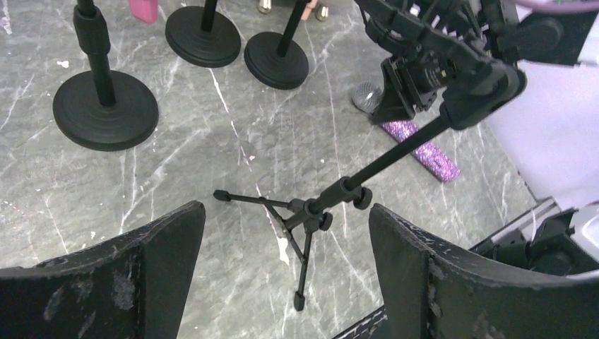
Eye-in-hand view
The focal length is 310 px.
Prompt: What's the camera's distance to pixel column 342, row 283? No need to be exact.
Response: 41 centimeters.

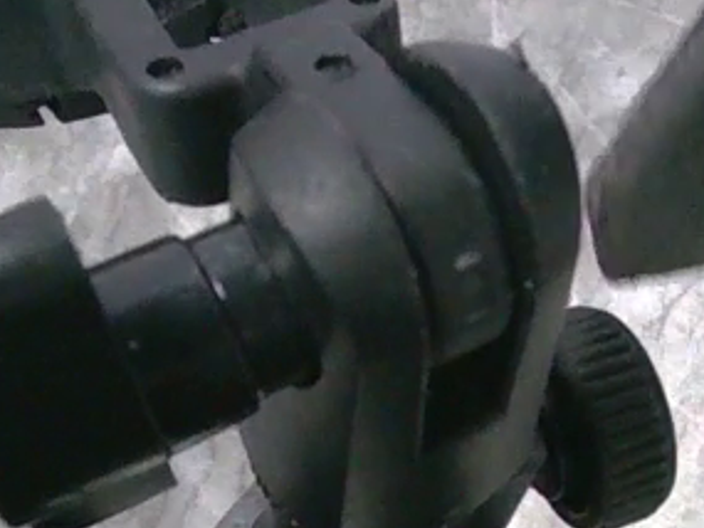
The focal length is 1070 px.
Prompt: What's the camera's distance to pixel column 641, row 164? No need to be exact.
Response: 11 centimeters.

